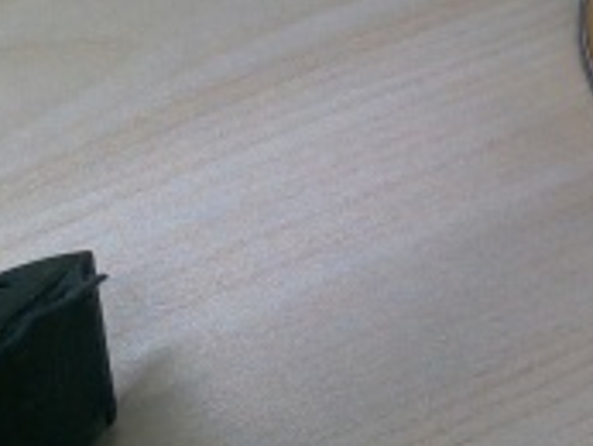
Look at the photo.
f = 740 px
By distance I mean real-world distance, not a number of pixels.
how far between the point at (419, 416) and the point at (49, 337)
approx. 1.9 inches

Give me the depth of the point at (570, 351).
approx. 4.0 inches

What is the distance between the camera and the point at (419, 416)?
approx. 3.9 inches

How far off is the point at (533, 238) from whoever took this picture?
approx. 4.3 inches

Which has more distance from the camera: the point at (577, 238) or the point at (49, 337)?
the point at (577, 238)

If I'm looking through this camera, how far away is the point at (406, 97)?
approx. 4.9 inches

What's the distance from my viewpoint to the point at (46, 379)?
approx. 3.1 inches

